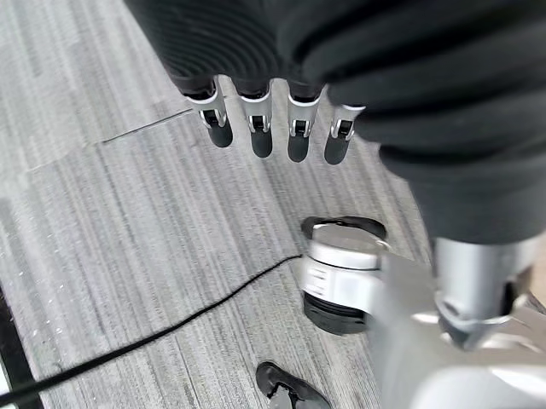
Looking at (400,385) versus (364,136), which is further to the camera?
(400,385)

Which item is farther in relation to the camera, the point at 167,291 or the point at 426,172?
the point at 167,291

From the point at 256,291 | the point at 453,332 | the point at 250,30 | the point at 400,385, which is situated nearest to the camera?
the point at 250,30

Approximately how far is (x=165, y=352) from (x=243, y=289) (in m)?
0.225

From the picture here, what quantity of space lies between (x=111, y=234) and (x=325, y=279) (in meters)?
0.546

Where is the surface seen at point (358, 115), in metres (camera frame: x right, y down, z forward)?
(0.025, -0.033, 0.085)

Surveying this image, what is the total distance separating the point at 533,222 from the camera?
8.4cm

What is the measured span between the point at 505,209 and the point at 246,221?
21.57 inches

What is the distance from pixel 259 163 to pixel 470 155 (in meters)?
0.565

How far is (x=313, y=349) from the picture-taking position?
1.969 feet

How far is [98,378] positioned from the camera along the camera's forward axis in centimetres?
60.5

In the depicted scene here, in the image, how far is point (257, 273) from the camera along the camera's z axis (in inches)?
23.91

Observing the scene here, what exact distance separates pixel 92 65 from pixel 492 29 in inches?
32.66

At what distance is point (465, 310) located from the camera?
11.8cm

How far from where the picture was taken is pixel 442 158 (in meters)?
0.078

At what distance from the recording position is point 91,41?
640 mm

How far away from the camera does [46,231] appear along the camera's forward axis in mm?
619

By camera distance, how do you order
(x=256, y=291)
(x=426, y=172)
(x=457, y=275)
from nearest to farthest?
(x=426, y=172) → (x=457, y=275) → (x=256, y=291)

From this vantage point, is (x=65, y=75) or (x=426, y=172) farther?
(x=65, y=75)

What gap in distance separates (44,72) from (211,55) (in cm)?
84.6

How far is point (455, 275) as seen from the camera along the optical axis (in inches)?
4.36

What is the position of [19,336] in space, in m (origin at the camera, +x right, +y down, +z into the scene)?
(-0.596, 0.265, 0.610)

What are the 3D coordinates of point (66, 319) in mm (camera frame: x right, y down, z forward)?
(-484, 224, 610)
